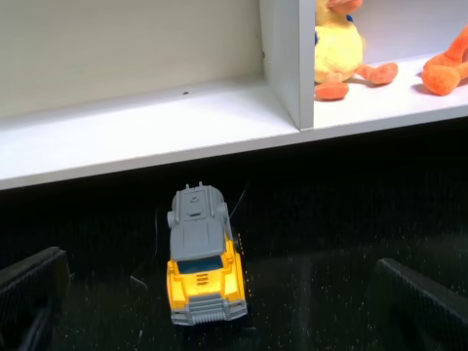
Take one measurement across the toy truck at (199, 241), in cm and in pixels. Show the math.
Actual span ≈ 10.7 cm
Opposite edges: (193, 188), (209, 321)
Span in pixels = √((209 - 193)² + (321 - 188)²) = 134 px
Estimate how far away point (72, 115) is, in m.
0.434
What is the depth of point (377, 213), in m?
0.313
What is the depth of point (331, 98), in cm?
32.3
